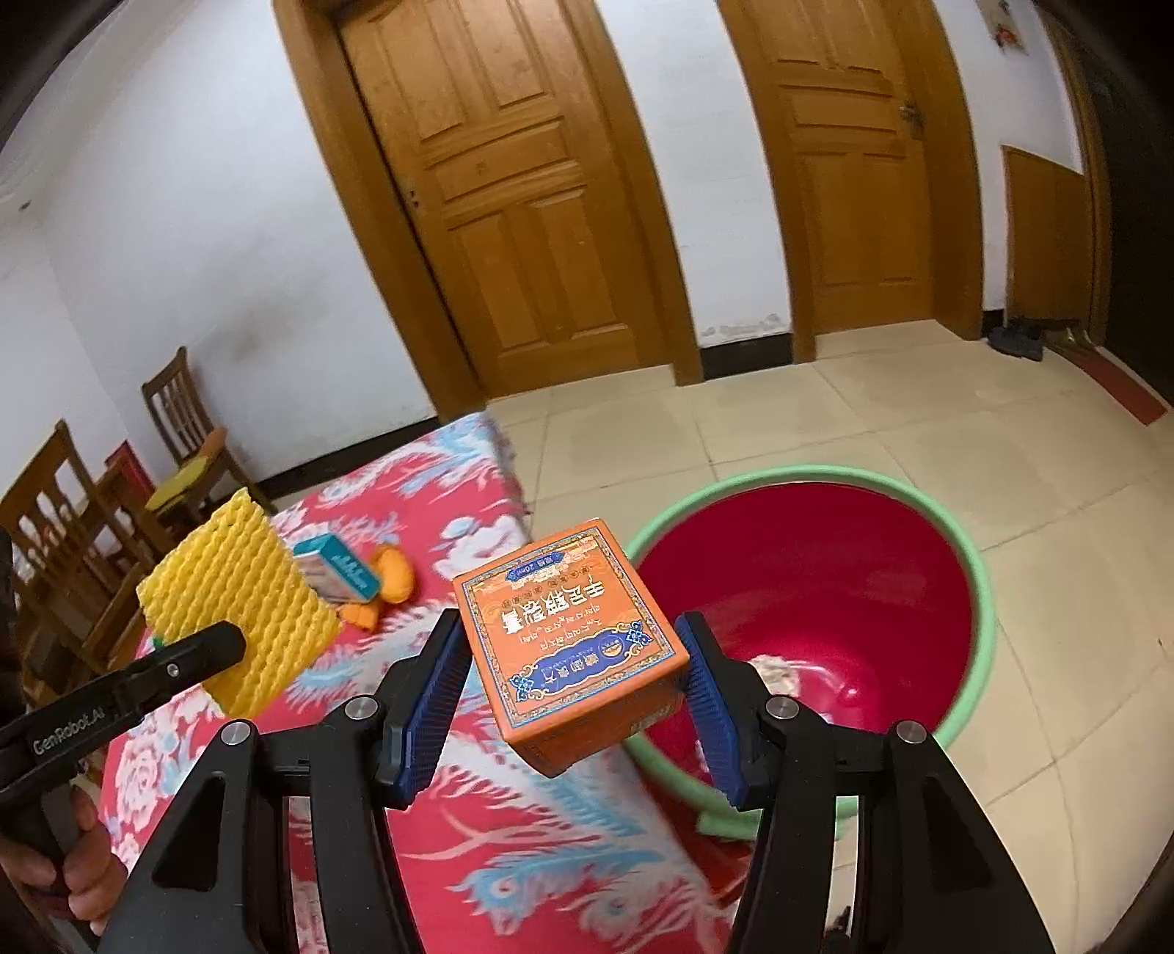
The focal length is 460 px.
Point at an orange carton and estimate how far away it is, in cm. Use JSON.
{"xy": [577, 654], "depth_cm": 9.5}
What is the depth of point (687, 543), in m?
0.327
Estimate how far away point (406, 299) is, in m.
1.379
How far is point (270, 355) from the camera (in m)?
1.452
